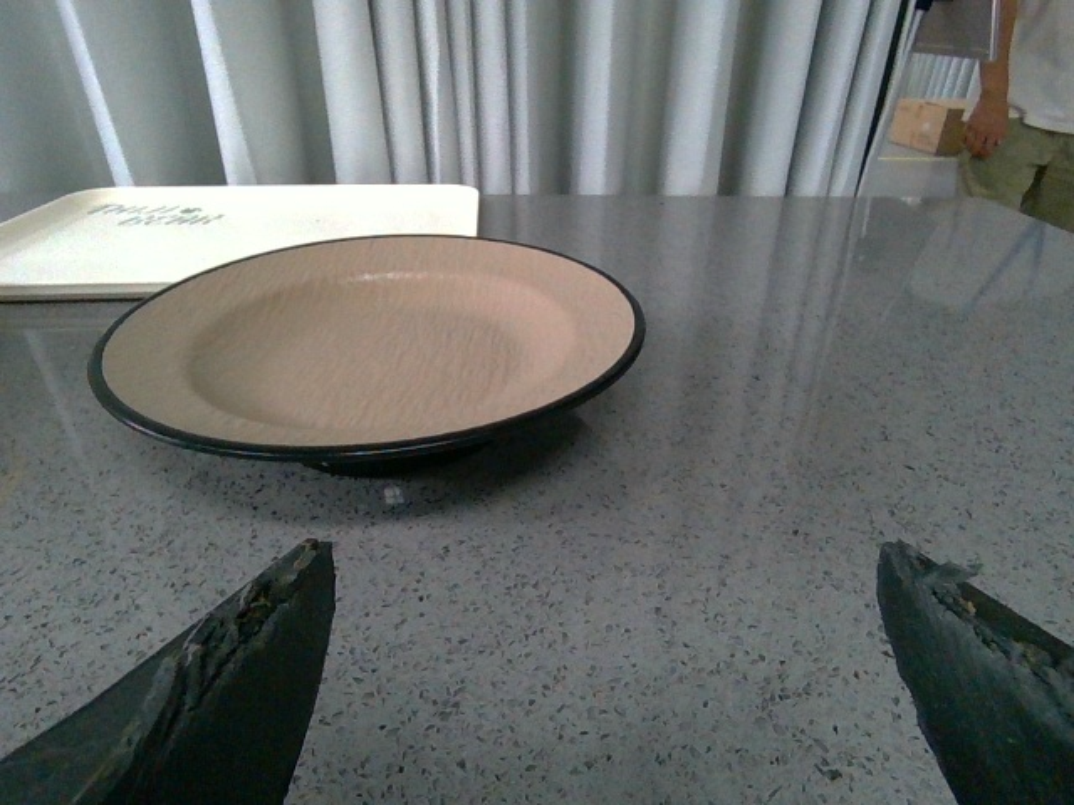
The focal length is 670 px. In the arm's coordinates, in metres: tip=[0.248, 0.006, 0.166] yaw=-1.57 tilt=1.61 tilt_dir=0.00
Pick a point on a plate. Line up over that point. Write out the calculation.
Plate: pixel (348, 353)
Spot straight below the gripper: below the picture
Gap right in the picture ≈ -0.100 m
Gap up in the picture ≈ 0.217 m
Picture right, in the arm's axes = (cos(yaw), sin(yaw)) = (cos(-1.57), sin(-1.57)) = (0.001, -1.000)
Picture up, in the arm's axes = (-sin(yaw), cos(yaw)) = (1.000, 0.001)
Move = gap right * picture right + gap up * picture up = -0.100 * (0.001, -1.000) + 0.217 * (1.000, 0.001) = (0.217, 0.100) m
Goal = tip + move = (0.248, 0.006) + (0.217, 0.100) = (0.465, 0.106) m
Length of the move = sqrt(0.217^2 + 0.100^2) = 0.239 m
Lined up to begin with (within 0.02 m)? 0.239 >= 0.02, so no
